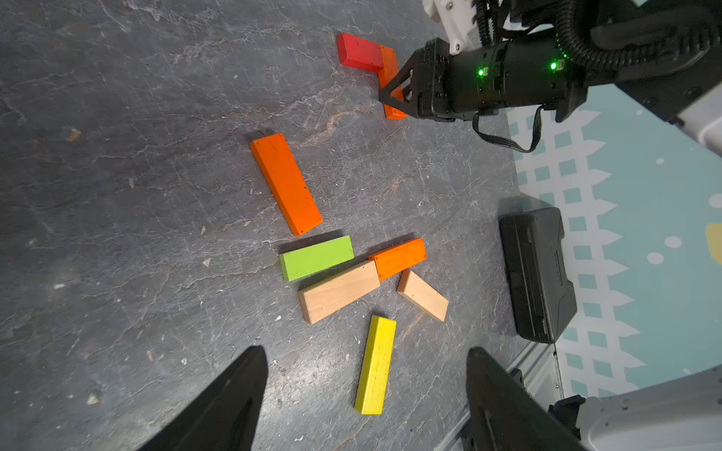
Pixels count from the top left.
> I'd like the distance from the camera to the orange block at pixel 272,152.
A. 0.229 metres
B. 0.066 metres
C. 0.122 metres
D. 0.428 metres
A
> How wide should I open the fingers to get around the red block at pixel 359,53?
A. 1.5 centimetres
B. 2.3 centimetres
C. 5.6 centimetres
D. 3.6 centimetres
D
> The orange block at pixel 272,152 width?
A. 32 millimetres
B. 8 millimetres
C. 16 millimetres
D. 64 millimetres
A
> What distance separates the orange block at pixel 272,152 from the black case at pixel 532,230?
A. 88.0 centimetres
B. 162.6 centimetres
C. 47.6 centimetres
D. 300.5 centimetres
C
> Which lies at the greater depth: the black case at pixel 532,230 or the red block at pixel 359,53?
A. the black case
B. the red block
A
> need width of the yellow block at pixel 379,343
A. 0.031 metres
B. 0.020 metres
A
